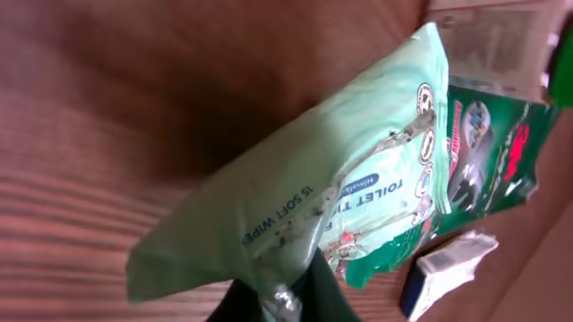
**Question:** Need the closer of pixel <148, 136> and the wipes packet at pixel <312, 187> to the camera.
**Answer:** The wipes packet at pixel <312, 187>.

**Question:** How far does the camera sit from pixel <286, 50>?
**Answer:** Around 4.8 inches.

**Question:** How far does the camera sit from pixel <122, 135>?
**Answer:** Around 3.9 inches.

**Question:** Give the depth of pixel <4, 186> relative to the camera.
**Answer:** Around 3.4 inches.

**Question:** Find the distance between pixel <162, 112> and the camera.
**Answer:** Around 4.1 inches.

